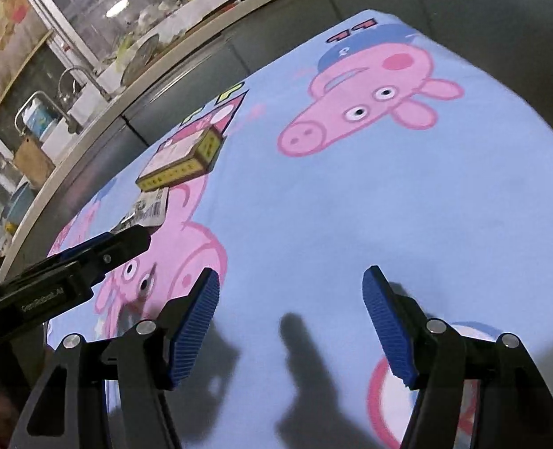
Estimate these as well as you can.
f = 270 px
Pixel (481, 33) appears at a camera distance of 321 mm.
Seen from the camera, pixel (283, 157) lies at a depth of 225 mm.
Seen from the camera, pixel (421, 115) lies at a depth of 165 mm.
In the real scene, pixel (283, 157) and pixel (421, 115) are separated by 117 mm, point to point.
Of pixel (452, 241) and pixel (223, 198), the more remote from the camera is pixel (223, 198).
